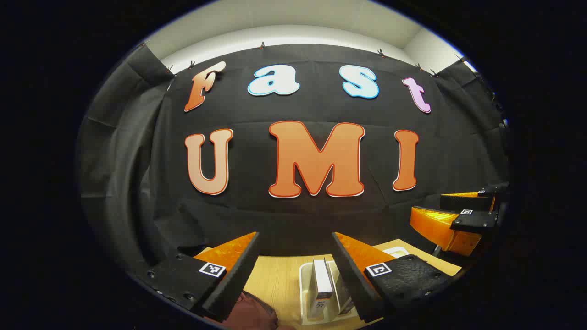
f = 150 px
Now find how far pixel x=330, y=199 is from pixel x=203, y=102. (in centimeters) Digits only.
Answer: 74.4
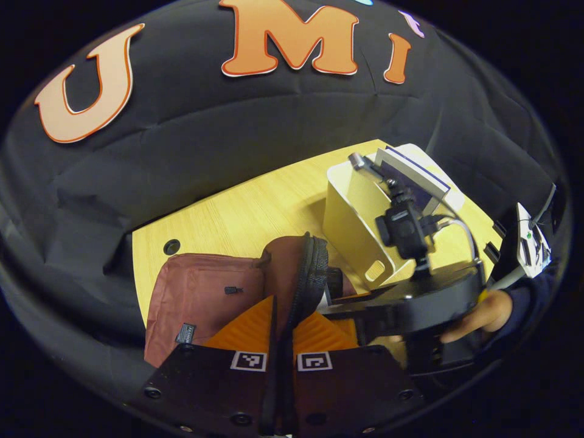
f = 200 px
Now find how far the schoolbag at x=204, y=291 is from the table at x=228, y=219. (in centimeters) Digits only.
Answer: 26.2
